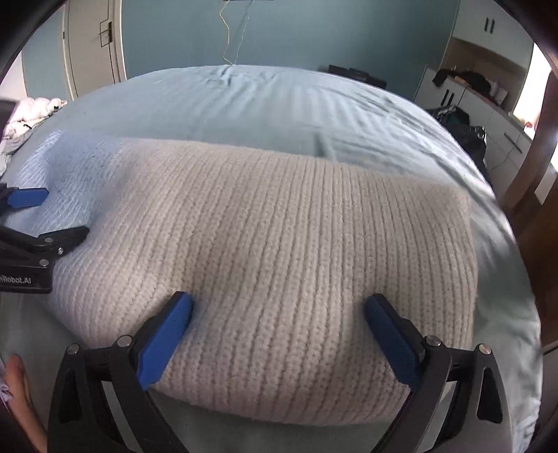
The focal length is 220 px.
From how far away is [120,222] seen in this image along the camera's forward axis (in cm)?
11.7

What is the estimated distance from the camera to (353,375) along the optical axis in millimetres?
83

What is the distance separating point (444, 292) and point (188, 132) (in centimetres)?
34.9

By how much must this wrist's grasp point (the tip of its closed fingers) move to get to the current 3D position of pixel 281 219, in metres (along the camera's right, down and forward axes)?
(0.001, -0.046, 0.000)

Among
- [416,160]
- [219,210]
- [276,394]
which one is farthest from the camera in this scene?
[416,160]

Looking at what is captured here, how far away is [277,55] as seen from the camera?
103.6cm

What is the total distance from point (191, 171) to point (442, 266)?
187mm

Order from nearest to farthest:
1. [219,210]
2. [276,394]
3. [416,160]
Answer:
[276,394] < [219,210] < [416,160]

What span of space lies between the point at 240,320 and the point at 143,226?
86 mm

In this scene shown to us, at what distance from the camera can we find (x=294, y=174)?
15.2 centimetres

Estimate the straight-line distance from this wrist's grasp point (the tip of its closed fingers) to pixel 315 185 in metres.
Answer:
0.078

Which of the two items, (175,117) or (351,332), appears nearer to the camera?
(351,332)

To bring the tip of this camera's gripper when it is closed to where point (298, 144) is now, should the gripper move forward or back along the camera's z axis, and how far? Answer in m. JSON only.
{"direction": "forward", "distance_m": 0.130}

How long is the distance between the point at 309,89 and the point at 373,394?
22.34 inches

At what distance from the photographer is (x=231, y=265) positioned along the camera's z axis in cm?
11.3

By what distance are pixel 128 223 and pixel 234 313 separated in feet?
0.305

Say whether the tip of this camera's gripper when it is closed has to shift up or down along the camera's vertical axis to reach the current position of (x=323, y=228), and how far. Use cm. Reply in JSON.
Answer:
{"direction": "up", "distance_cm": 4.1}

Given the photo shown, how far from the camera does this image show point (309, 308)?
3.98 inches

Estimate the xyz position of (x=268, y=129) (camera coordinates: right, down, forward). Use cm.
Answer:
(-1.5, -15.2, 28.1)

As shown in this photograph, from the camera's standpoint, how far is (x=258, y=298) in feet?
0.339

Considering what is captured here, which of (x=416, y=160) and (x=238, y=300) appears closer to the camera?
(x=238, y=300)

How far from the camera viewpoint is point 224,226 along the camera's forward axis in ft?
0.409

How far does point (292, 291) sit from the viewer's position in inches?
4.17

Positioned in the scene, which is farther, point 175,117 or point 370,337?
point 175,117

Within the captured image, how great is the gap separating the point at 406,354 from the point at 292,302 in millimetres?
60

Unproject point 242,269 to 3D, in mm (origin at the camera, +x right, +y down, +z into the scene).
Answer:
(-19, 18, 112)

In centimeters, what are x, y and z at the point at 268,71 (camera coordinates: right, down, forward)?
(-3.2, -52.8, 54.0)
